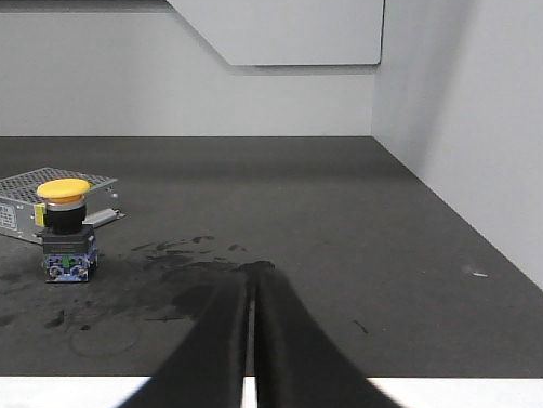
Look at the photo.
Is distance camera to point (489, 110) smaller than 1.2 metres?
Yep
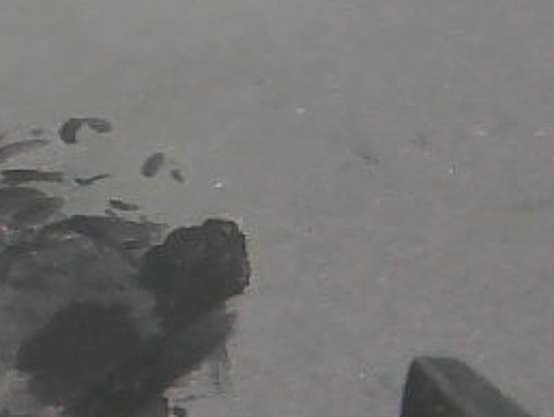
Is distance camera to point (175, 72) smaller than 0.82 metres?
Yep
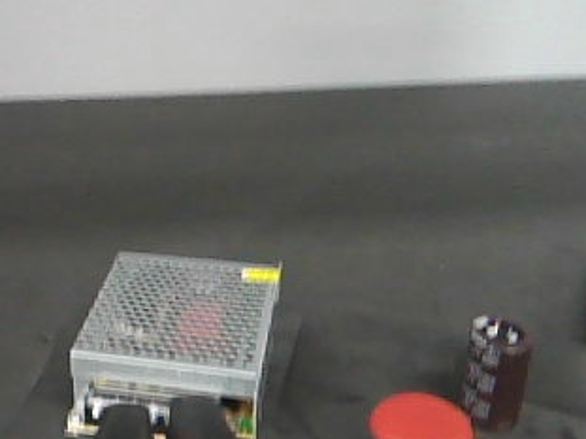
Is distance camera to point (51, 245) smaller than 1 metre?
Yep
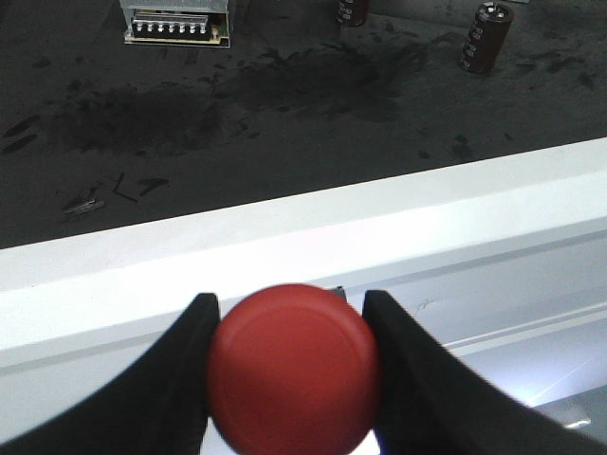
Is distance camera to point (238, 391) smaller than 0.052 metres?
Nope
